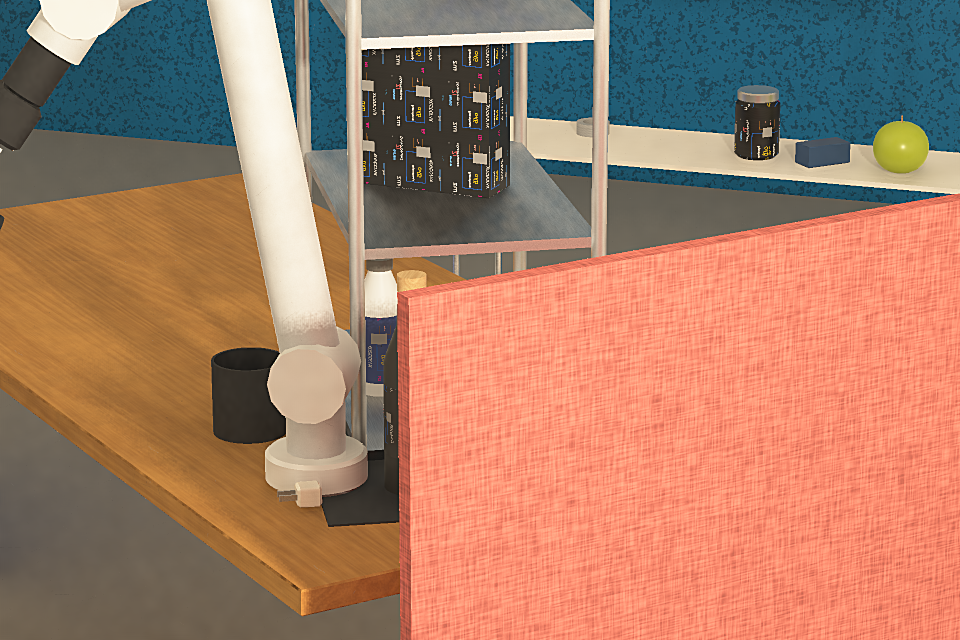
the box at column 437, row 118 distance from viewpoint: 3.19 metres
3D dist the surface at column 851, row 171 to the surface at column 166, row 617: 1.23 metres
Euclidean the mug at column 244, row 396–the box at column 437, row 118: 0.38 metres
the mug at column 244, row 396 z distance from camera: 3.12 metres
